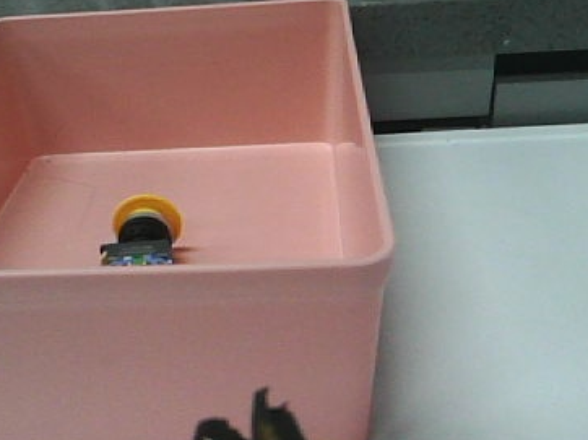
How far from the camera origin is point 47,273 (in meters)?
0.265

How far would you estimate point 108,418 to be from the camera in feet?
0.997

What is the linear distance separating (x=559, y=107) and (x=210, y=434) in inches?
21.34

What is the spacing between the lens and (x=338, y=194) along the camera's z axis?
0.506 metres

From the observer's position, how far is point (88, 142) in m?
0.574

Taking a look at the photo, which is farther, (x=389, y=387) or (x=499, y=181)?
(x=499, y=181)

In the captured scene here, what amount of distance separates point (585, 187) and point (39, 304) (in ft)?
1.193

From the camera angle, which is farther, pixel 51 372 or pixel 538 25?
pixel 538 25

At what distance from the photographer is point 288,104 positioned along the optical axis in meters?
0.562

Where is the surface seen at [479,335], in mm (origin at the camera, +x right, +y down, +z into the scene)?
(89, 55, 390)

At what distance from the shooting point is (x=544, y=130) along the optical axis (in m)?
0.584

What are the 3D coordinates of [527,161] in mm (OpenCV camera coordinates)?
(153, -38, 546)

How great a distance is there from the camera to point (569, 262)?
443 millimetres

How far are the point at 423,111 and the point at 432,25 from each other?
0.068 meters

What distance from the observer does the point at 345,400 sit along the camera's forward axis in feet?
0.986

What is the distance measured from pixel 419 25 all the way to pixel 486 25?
1.71 inches

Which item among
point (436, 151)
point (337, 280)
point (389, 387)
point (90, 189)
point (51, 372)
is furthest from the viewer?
point (436, 151)

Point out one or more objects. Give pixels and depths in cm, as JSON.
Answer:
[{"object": "button", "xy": [143, 229], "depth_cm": 41.8}]
